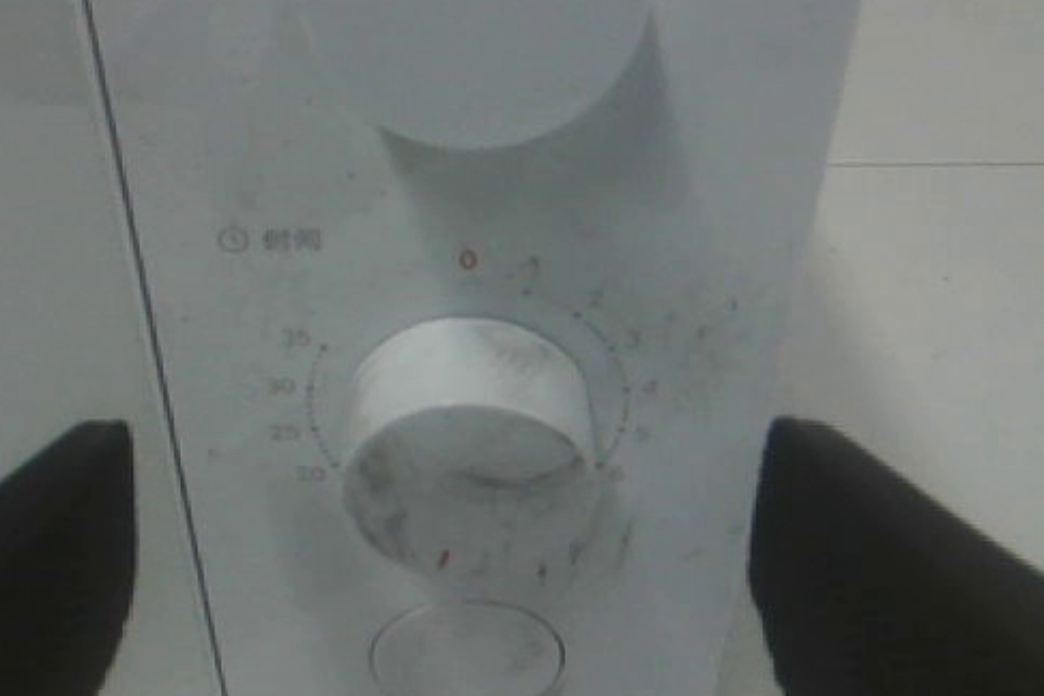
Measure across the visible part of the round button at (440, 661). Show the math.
Physical span ≈ 3.6 cm
Opposite edges: (370, 661), (561, 661)
Span in the image = 561 - 370 = 191 px
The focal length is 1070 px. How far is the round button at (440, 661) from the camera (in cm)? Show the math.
Depth = focal length * physical span / span in the image = 1070 * 3.6 / 191 = 20.2 cm
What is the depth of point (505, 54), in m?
0.117
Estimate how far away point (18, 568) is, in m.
0.088
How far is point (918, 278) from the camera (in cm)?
38.3
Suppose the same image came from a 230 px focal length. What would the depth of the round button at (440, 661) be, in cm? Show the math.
Depth = focal length * physical span / span in the image = 230 * 3.6 / 191 = 4.3 cm
